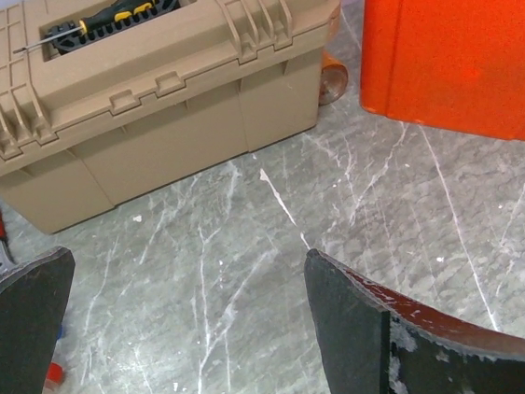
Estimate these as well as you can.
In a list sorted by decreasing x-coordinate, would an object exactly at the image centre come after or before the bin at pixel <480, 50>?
After
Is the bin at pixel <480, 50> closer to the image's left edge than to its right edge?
No
